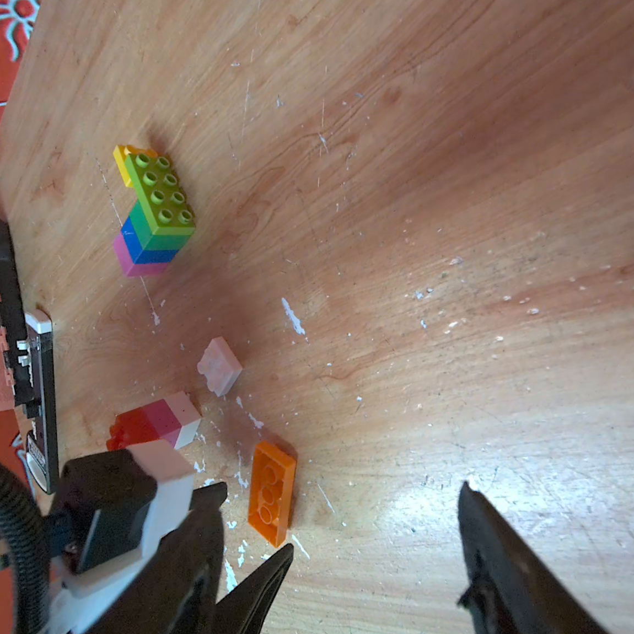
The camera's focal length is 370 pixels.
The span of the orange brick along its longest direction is 70 mm.
